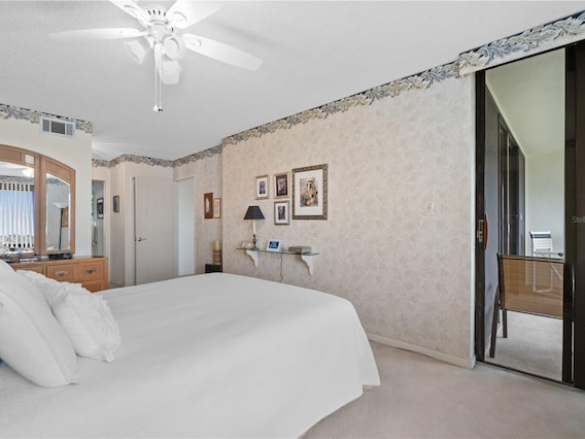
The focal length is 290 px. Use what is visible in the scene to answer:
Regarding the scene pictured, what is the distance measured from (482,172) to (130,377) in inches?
106

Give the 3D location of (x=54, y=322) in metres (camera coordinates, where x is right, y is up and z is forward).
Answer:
(-0.87, -0.37, 1.02)

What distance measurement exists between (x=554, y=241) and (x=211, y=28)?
2841 mm

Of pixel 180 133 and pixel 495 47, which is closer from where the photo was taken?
pixel 495 47

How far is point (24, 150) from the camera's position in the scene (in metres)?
3.09

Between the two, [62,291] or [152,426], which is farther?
[62,291]

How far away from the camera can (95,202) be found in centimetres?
608

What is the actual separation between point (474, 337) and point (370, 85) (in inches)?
93.3

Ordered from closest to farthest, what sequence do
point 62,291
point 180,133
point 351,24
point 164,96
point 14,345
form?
point 14,345 < point 62,291 < point 351,24 < point 164,96 < point 180,133

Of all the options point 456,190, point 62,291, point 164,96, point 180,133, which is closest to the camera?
point 62,291

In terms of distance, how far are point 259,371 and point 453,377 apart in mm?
1693

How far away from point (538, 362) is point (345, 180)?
2105mm

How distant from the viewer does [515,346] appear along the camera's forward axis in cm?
239

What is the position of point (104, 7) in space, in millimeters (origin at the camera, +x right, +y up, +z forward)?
(-1133, 1272, 1694)

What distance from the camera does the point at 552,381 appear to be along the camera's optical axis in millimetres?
2122

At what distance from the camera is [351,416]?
1708 mm

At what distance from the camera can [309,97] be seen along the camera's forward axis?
10.00 ft

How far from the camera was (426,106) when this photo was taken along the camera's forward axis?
2.56 m

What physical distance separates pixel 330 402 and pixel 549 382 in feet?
5.50

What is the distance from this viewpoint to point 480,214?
2.42 m

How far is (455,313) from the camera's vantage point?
2.42 meters

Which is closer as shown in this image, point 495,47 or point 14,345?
point 14,345

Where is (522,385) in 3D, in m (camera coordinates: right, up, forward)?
(1.58, -1.15, 2.09)
